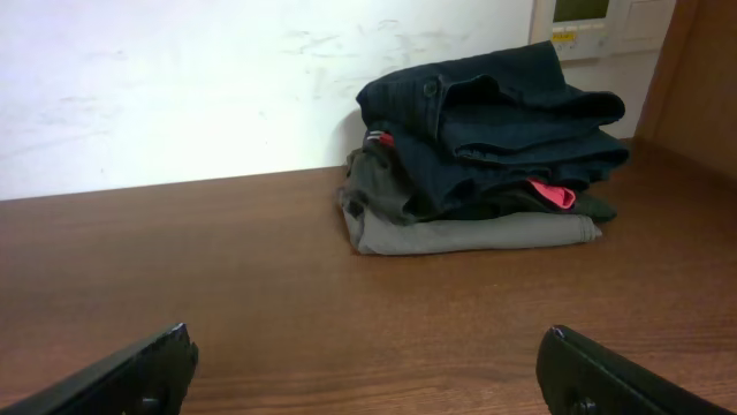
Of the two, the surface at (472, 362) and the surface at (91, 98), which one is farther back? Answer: the surface at (91, 98)
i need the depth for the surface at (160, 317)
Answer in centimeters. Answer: 35.0 cm
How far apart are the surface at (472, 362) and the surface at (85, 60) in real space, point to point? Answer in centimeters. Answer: 62.0 cm
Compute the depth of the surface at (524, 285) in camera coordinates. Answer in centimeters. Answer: 35.8 cm
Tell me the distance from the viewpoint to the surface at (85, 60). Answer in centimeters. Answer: 51.9 cm
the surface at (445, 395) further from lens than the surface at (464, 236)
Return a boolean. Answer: false
